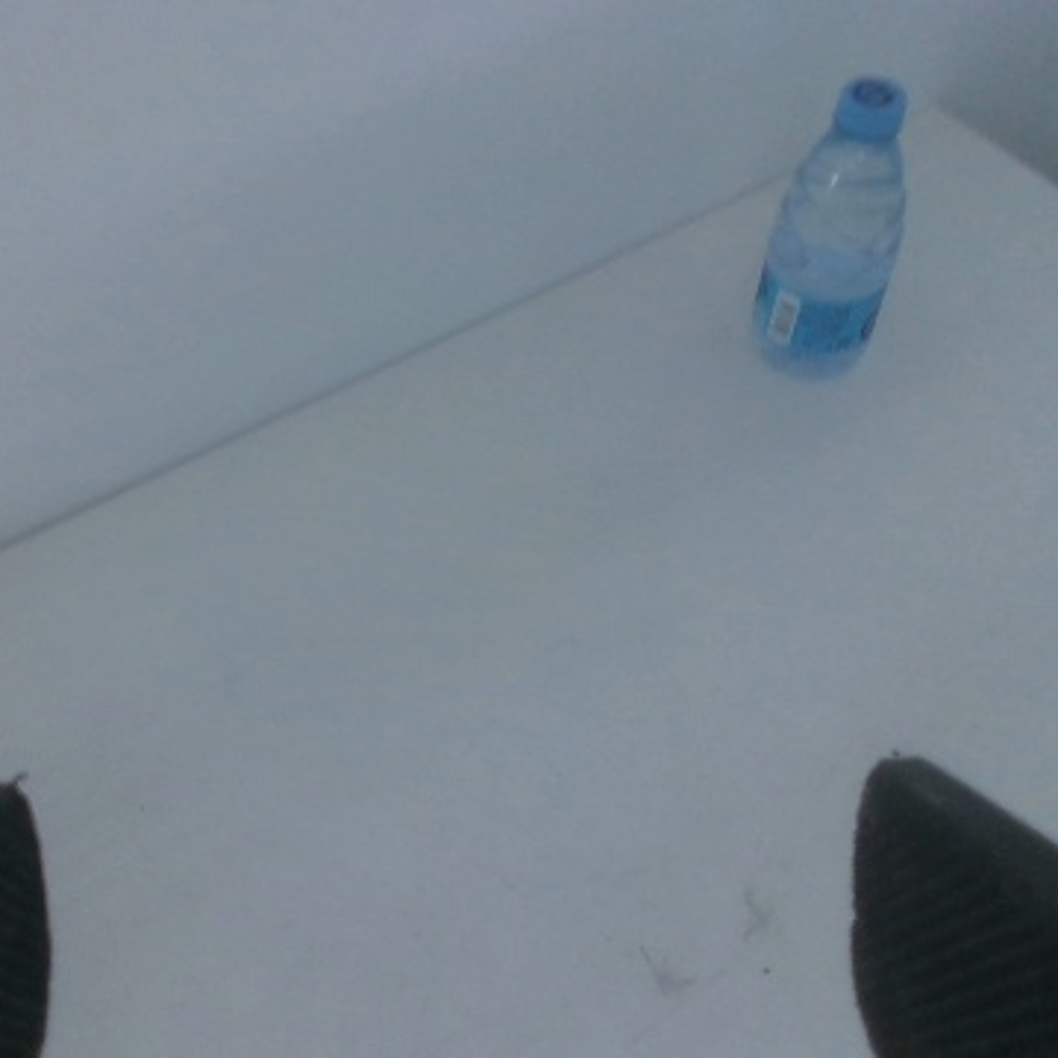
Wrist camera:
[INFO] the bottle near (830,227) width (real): 6.4 cm
